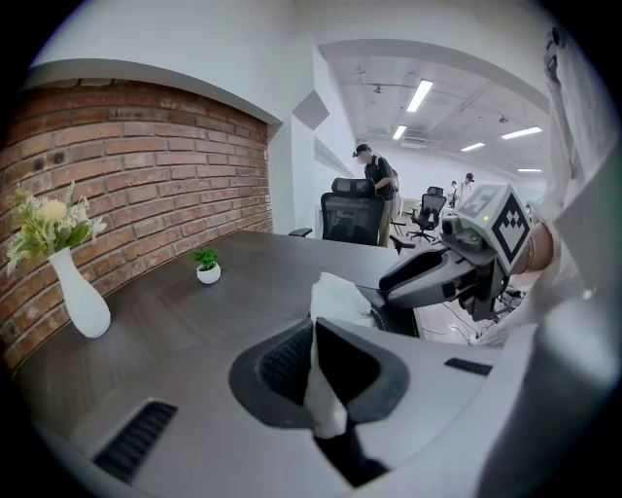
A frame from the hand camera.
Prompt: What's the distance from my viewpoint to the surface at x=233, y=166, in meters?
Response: In camera coordinates, the surface at x=233, y=166 has a depth of 0.671 m.

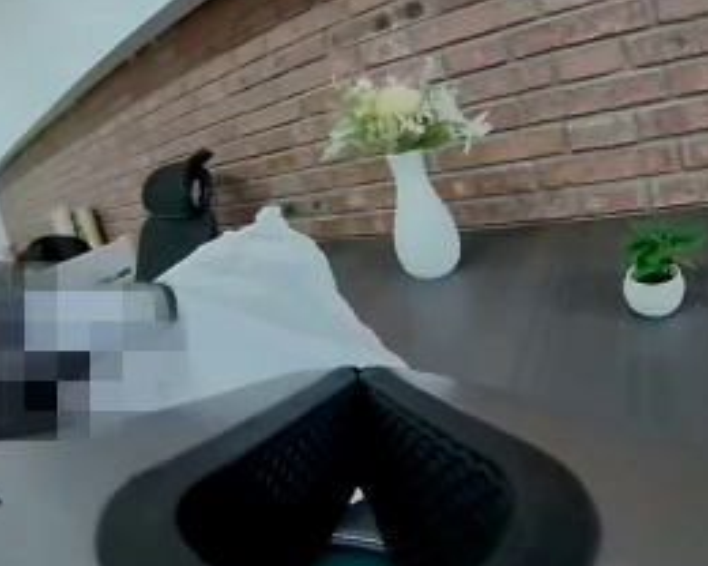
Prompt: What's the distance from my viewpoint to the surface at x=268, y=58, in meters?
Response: In camera coordinates, the surface at x=268, y=58 has a depth of 0.849 m.

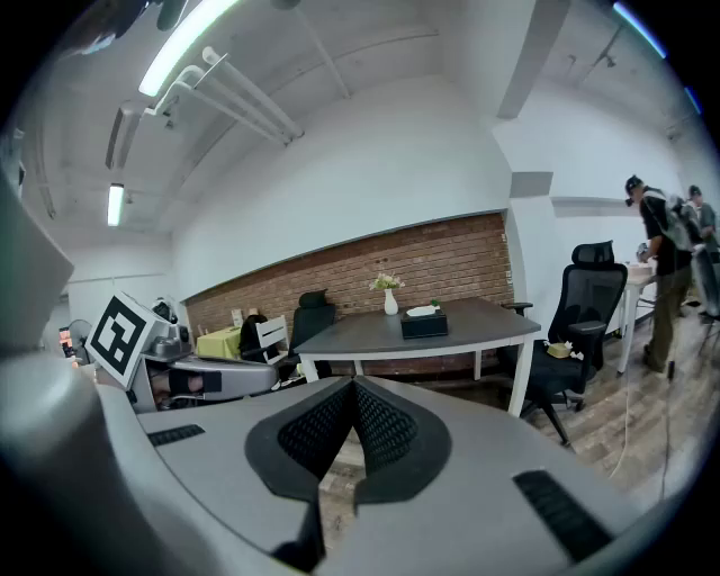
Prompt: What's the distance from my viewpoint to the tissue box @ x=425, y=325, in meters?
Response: In camera coordinates, the tissue box @ x=425, y=325 has a depth of 0.718 m.

